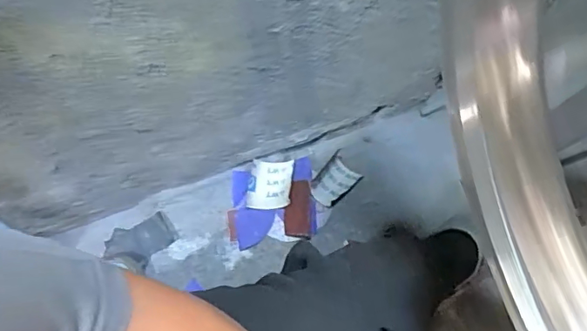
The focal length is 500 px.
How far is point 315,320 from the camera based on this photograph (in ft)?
1.150

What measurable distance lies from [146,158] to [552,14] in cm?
70.3

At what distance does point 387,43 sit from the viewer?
2.477 ft

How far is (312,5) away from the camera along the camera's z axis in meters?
0.639

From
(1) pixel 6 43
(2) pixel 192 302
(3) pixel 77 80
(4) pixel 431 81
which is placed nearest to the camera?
(2) pixel 192 302

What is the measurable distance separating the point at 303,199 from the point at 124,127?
311mm

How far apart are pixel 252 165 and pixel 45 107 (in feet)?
1.153

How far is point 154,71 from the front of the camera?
63.7 cm

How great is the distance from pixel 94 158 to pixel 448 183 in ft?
1.784

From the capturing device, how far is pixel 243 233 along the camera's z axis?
0.837 m

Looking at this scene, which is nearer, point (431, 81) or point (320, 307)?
point (320, 307)

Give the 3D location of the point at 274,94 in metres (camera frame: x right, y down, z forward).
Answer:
(-0.029, -0.109, 0.762)

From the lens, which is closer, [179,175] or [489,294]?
[489,294]

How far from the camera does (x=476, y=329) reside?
72.2 centimetres

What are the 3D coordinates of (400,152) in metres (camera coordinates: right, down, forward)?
(0.203, -0.024, 0.949)

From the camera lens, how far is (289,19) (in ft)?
2.122

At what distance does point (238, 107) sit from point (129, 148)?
0.172m

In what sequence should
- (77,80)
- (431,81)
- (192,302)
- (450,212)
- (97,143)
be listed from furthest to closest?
1. (431,81)
2. (450,212)
3. (97,143)
4. (77,80)
5. (192,302)

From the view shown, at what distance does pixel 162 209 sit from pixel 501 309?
55.0 cm

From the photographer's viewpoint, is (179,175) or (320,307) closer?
(320,307)

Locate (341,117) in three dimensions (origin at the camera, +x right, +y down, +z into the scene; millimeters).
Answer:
(84, -84, 866)

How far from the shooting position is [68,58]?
57.5 cm

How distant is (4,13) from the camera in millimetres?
498
